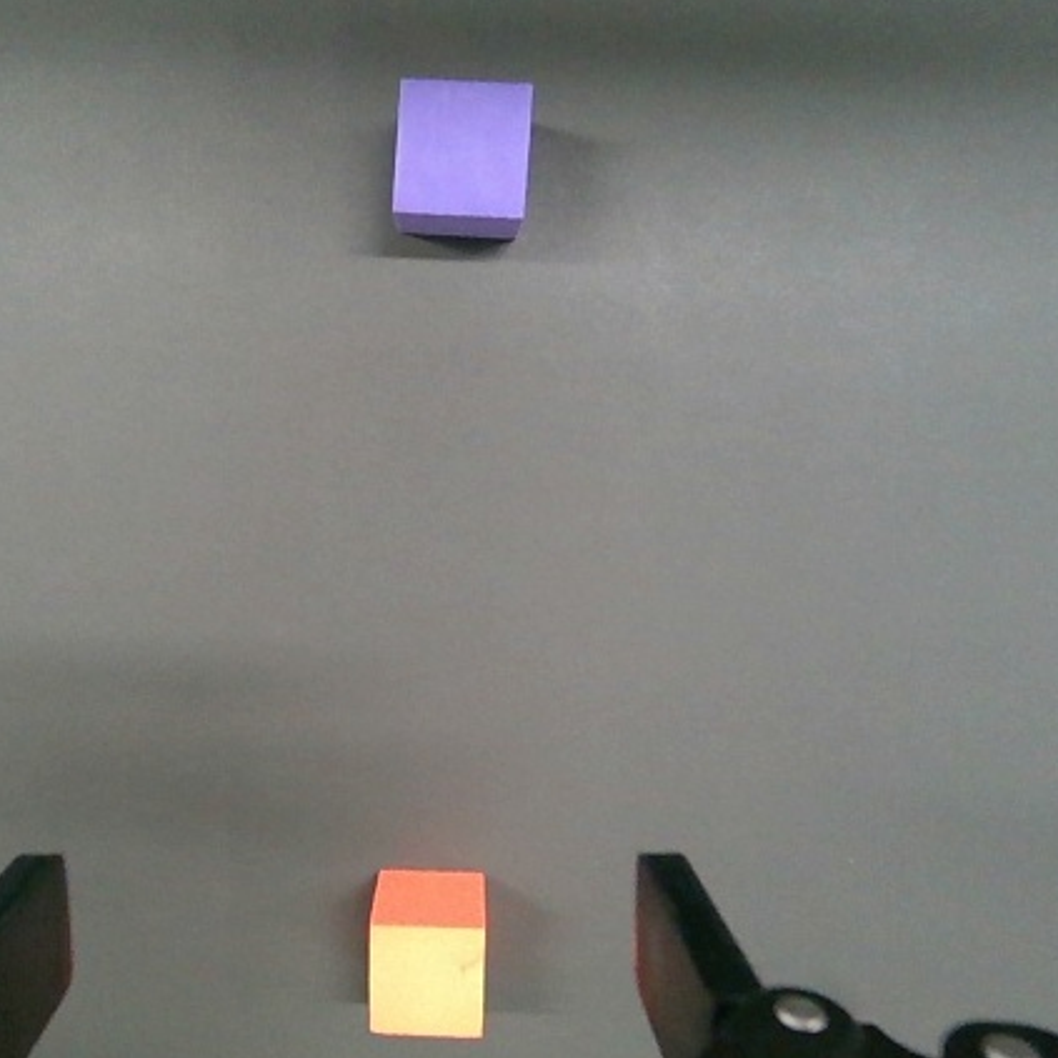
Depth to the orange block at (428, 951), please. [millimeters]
The depth is 500 mm.
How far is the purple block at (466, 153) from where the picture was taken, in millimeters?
Looks like 448 mm.
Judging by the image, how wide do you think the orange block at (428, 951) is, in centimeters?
Approximately 6.1 cm.
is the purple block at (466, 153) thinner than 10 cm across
yes
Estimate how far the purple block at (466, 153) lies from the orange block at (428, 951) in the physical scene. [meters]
Close to 0.396 m.
